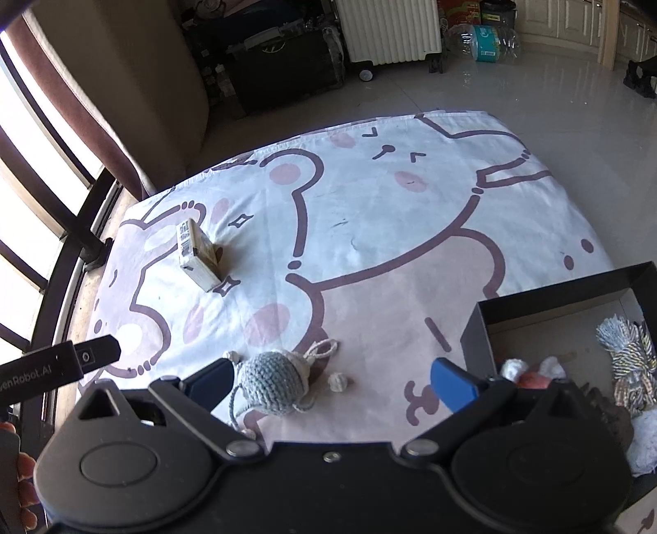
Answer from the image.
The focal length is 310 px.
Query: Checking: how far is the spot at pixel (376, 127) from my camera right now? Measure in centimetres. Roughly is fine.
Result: around 41 cm
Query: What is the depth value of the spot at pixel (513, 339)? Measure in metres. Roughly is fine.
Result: around 0.22 m
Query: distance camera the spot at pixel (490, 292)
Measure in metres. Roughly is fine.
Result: around 0.25 m
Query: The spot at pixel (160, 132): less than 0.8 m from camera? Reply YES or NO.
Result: YES
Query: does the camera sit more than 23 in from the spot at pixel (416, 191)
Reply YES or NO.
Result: NO
